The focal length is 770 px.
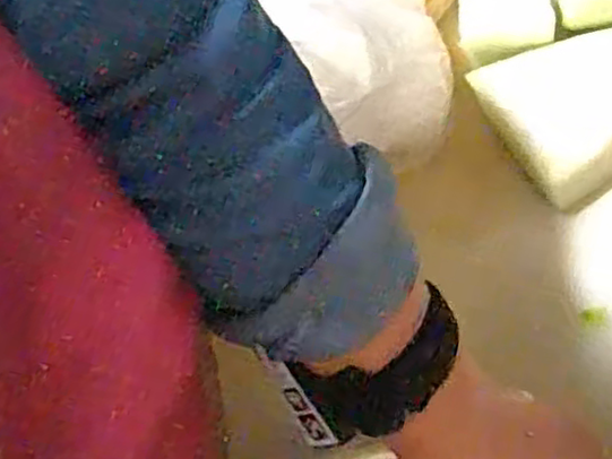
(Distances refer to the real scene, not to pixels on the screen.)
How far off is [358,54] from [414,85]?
0.044 metres

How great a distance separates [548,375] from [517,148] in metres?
0.144

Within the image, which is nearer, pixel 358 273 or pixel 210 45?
pixel 210 45

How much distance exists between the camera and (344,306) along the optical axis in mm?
290

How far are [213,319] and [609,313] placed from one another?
29.0cm

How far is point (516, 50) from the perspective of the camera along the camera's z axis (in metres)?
0.483

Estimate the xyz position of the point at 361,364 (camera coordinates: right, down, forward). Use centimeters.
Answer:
(2.3, 5.3, 31.3)

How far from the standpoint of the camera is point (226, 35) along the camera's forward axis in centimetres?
24.5

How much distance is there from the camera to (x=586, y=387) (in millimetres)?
470

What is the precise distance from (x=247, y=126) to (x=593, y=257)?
305 millimetres

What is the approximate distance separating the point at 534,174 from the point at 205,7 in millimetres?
289

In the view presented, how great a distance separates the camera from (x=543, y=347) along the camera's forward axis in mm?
481

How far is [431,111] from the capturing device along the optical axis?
1.498ft

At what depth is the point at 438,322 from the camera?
32.9 cm

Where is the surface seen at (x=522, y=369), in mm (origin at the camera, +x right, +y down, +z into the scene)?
(136, 88, 482)

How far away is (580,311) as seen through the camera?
18.77 inches

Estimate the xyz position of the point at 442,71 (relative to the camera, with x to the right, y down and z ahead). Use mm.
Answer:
(82, -95, 450)

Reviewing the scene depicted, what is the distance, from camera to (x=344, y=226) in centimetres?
28.3
